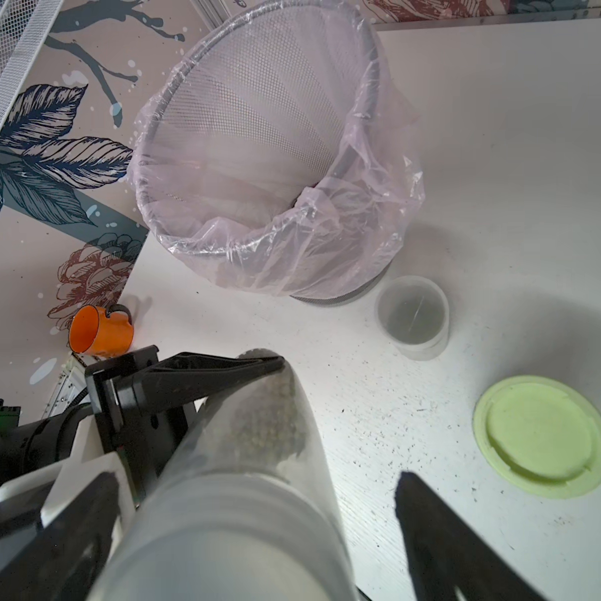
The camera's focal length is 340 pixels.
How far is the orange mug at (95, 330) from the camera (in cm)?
62.2
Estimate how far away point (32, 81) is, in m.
0.560
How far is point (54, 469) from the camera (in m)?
0.129
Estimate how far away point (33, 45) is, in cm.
46.9
